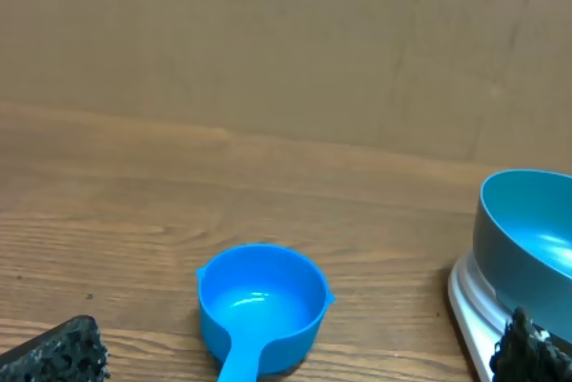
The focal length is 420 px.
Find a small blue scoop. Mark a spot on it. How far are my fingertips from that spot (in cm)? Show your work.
Where the fingertips would meet: at (305, 340), depth ≈ 9.5 cm
Small blue scoop: at (266, 298), depth ≈ 31.8 cm
Forward = object depth - fingertip depth = 31.8 - 9.5 = 22.3 cm
Right of the fingertips ≈ -3.2 cm
Down from the fingertips ≈ 4.7 cm
Total distance = √(forward² + right² + down²) = √(22.3² + (-3.2)² + 4.7²) = 23.0 cm
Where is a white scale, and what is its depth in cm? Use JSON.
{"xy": [481, 315], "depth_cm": 31.7}
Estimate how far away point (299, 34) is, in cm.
55.6
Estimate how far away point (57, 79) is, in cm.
57.8
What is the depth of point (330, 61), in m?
0.57
